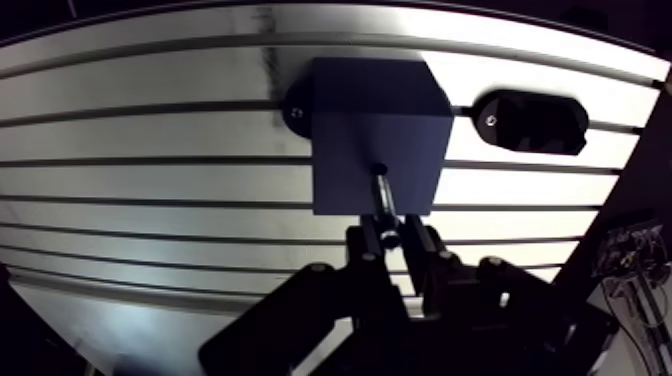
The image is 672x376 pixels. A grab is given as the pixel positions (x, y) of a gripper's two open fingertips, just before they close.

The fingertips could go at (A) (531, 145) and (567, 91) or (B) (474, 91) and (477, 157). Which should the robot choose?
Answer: A

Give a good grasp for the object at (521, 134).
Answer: [[539, 156], [557, 77]]

